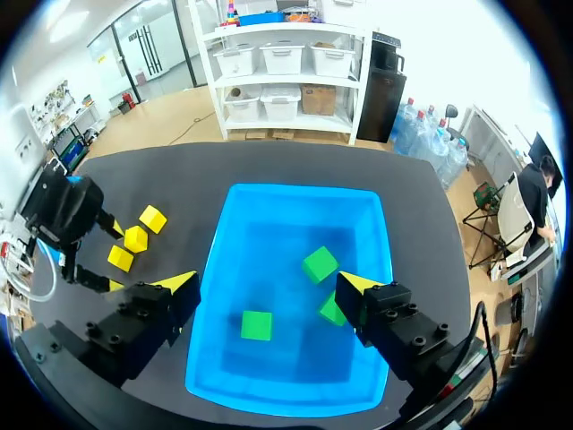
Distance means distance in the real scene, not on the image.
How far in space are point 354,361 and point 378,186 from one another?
0.27m

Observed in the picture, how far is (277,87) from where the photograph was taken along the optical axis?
1330 millimetres

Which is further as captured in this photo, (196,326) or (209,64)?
(209,64)

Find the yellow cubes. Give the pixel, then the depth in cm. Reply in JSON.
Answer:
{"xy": [135, 239], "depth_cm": 23.1}

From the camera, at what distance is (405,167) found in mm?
313

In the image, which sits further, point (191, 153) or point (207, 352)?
point (191, 153)

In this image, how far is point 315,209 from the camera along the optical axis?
0.722 feet

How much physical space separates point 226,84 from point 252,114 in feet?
1.09

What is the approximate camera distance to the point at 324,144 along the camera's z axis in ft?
1.16

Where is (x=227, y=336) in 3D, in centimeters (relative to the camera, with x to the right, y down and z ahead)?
(-5.5, 14.8, 17.9)

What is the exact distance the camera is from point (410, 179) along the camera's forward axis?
0.29m

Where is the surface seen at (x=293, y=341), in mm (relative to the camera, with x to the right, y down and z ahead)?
(20, 149, 174)

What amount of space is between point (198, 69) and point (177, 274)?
347.8 cm

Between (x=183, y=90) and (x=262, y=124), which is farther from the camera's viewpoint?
(x=183, y=90)

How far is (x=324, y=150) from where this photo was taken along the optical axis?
344mm

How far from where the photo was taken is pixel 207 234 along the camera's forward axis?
0.26 m

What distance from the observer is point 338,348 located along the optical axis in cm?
16.3

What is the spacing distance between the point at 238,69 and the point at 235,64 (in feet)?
0.14
